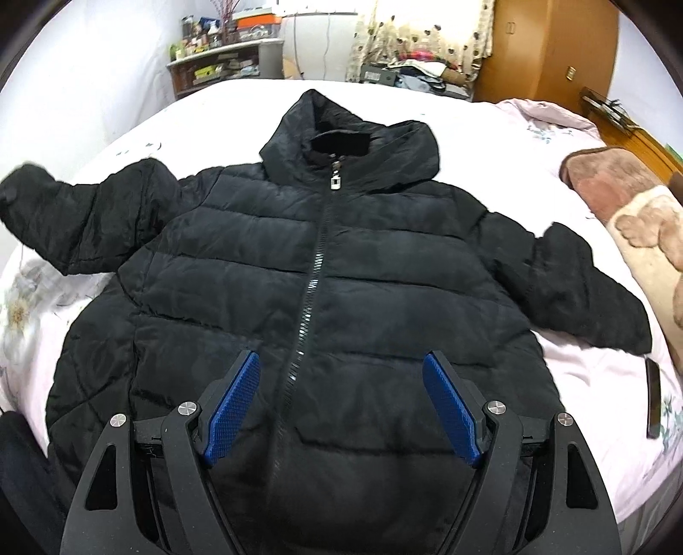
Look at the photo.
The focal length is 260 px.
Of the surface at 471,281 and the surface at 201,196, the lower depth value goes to the surface at 471,281.
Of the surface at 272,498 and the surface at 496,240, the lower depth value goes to the surface at 272,498.
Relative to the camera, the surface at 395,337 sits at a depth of 19.3 cm.
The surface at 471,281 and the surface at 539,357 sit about 10.1 cm from each other.
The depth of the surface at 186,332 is 17.7 cm.
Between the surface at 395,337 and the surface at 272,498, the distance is 14.4 cm.
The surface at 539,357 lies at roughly 18.0 cm from the camera.
